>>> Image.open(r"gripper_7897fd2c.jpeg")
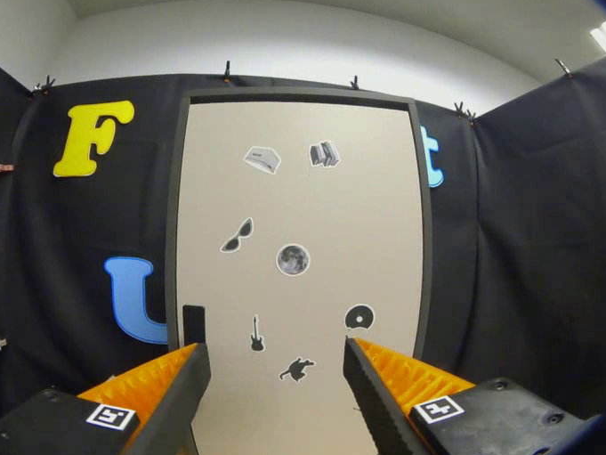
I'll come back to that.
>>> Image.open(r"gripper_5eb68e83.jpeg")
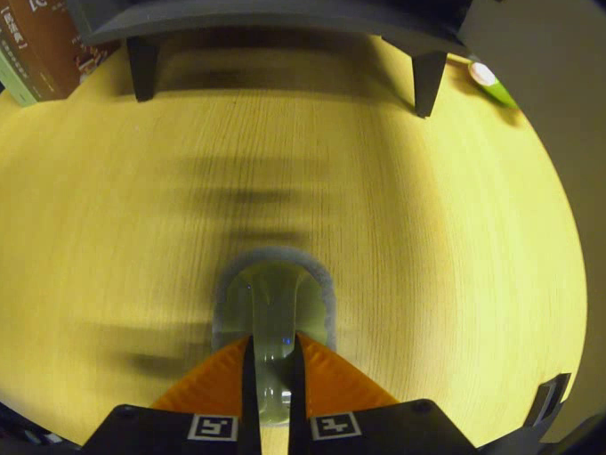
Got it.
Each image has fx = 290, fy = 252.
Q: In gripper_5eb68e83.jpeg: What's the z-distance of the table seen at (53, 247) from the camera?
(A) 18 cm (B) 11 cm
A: A
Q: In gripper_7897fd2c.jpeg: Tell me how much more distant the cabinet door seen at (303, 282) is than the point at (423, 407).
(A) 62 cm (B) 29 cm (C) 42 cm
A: B
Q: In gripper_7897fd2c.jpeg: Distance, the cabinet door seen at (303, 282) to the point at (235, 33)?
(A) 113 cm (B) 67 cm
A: A
